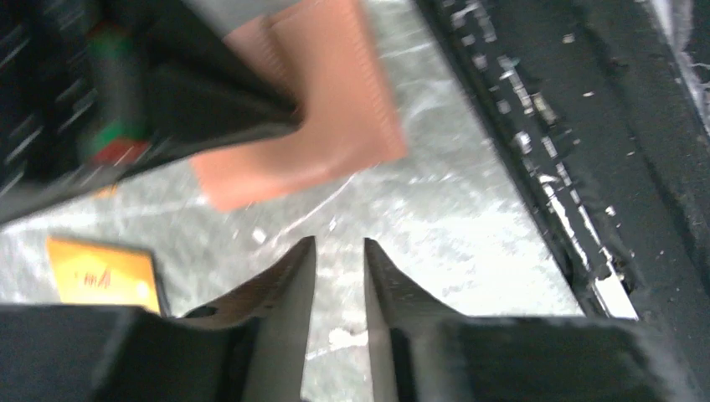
The orange card @ (100, 272) is it farther from camera than the spot at (390, 270)? Answer yes or no. Answer: Yes
The spot at (357, 22) is it farther from camera than the spot at (368, 359)? Answer yes or no. Answer: No
The spot at (59, 85) is it farther from camera than the spot at (403, 42)? Answer yes or no. Answer: No
depth of the spot at (691, 79) Answer: 13.6 centimeters
